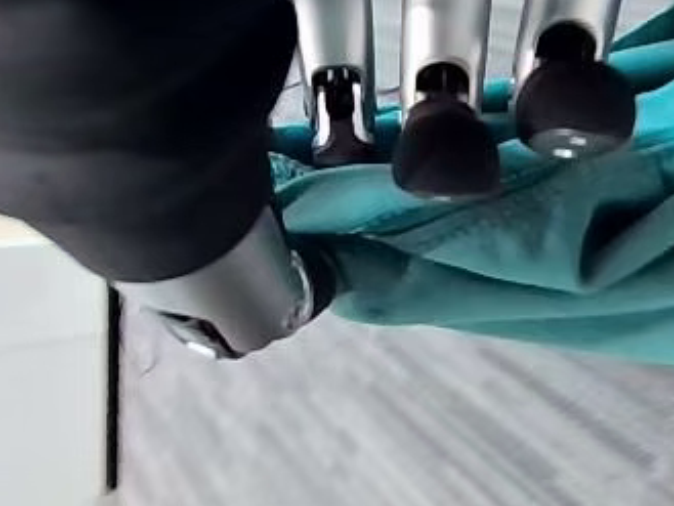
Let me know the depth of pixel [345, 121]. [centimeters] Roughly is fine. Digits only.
14

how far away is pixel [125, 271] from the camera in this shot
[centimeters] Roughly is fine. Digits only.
9

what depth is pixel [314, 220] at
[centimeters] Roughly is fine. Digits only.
14

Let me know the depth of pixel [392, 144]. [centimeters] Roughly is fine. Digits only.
14

